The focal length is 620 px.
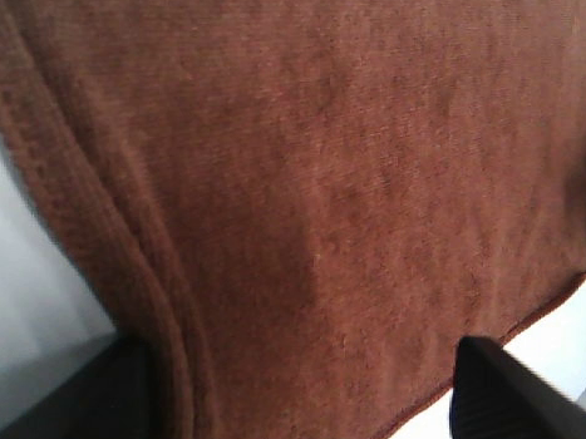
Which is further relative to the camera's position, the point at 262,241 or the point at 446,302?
the point at 446,302

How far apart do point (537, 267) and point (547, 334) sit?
4.0cm

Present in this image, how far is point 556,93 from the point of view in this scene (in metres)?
0.25

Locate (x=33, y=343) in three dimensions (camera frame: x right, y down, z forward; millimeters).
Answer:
(-42, 20, 102)

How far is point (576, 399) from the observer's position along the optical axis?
12.25 inches

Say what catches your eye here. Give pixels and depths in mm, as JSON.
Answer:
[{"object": "towel", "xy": [338, 197], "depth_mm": 154}]

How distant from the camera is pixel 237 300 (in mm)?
132

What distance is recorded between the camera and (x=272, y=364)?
0.14 m

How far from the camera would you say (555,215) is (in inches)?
10.31

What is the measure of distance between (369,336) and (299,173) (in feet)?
0.18

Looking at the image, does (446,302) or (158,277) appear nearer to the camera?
(158,277)

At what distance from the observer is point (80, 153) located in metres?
0.10

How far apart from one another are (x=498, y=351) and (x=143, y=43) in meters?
0.08

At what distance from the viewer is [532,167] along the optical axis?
0.787 feet

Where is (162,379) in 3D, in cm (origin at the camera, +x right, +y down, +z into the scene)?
(-2.5, 3.1, 11.9)

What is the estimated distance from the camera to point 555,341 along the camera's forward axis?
0.28 m

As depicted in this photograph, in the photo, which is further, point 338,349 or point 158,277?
point 338,349

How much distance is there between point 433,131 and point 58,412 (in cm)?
13.3
